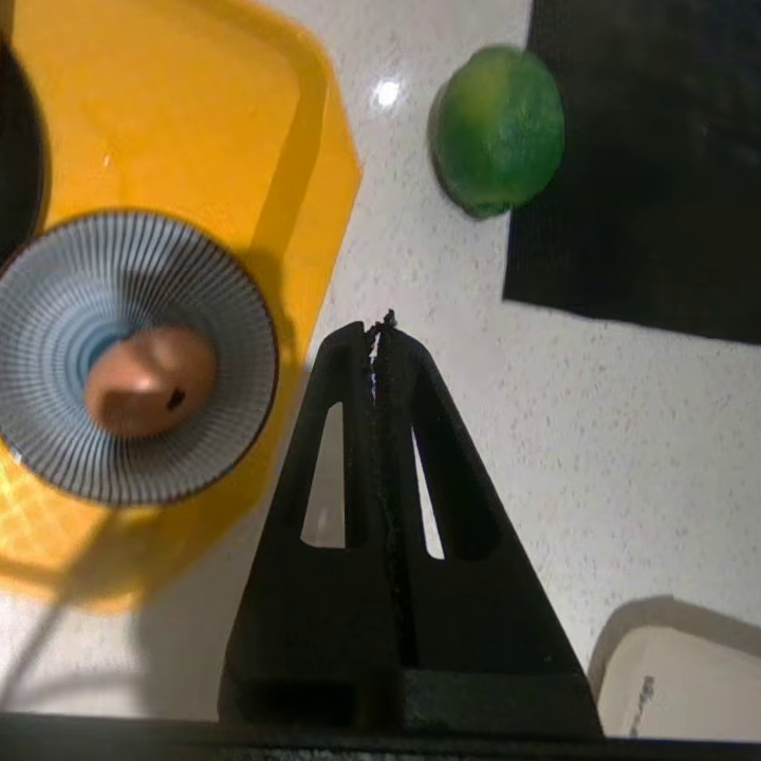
the bowl width across: 11.7 cm
the lime measured width: 6.8 cm
real distance the black mat to the lime: 19.0 cm
